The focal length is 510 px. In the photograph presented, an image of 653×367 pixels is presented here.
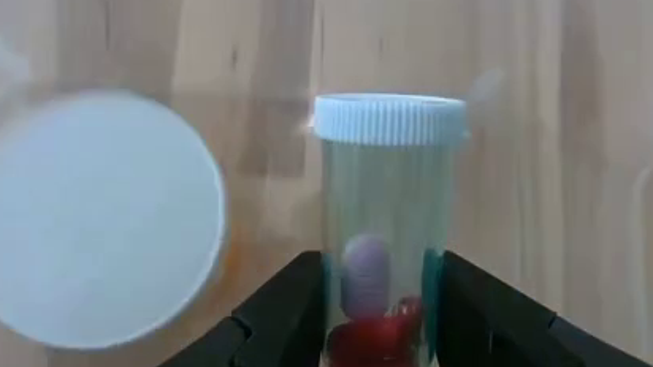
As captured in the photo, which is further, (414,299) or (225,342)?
(414,299)

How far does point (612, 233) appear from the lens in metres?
0.18

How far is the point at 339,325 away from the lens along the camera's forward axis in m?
0.10

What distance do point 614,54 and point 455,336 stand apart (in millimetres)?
154

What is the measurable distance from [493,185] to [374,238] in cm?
9.9

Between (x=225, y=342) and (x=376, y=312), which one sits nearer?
(x=225, y=342)

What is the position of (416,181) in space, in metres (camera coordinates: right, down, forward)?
(0.016, 0.000, 0.091)

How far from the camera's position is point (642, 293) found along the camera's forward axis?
0.580 feet

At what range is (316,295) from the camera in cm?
8.7

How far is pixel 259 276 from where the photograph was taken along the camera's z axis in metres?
0.17

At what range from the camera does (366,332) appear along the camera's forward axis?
0.09 metres

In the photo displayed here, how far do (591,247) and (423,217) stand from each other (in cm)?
11.5

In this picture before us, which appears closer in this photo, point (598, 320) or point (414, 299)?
point (414, 299)

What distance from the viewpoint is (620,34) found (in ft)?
0.63

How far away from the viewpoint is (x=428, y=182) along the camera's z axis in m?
0.09

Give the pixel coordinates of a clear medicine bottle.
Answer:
(379, 255)

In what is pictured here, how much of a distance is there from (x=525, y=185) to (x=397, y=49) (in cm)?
6.6

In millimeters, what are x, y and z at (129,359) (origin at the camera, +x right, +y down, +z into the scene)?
(-61, 55, 159)
